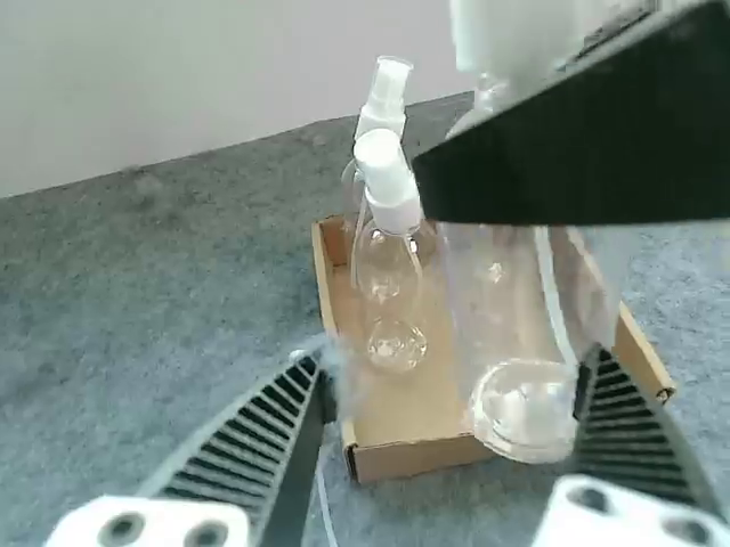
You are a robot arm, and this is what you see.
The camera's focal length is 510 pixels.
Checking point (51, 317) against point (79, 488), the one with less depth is point (79, 488).
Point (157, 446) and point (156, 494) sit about 21.8 centimeters from each other.
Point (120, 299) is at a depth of 34.2 centimeters.
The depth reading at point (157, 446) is 27.0 centimeters.
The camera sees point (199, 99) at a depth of 42.6 centimeters.
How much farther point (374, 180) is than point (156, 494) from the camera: 12.3 centimeters.
